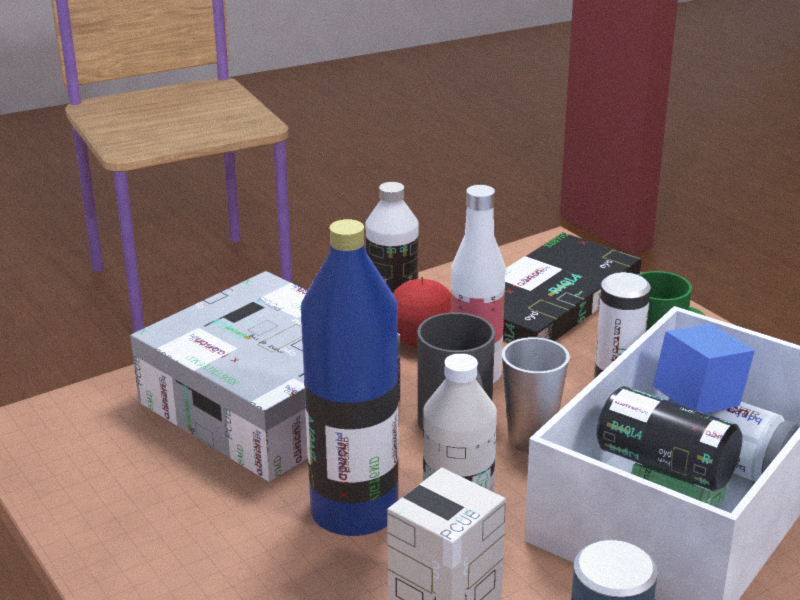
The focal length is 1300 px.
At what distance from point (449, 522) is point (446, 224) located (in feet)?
8.451

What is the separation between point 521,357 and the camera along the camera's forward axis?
137.3 centimetres

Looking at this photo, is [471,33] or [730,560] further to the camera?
[471,33]

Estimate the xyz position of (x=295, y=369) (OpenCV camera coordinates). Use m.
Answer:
(-0.109, 0.072, 1.350)

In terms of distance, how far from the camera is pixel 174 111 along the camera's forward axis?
122.46 inches

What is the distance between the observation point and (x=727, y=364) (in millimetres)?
1275

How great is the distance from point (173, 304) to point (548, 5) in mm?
2527

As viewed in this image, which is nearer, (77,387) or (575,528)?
(575,528)

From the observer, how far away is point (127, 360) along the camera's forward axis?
3.000 meters

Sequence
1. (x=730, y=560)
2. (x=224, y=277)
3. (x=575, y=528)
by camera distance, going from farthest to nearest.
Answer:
(x=224, y=277) > (x=575, y=528) > (x=730, y=560)

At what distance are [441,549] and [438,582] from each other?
0.037 m

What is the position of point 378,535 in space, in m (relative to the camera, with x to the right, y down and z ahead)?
(-0.021, 0.228, 1.256)

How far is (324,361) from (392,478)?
0.513 ft

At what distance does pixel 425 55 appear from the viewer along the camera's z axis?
485.9 cm

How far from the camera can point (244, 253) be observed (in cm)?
346.5

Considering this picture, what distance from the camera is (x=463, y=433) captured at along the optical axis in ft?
3.918

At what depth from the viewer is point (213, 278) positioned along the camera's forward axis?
3.344 meters
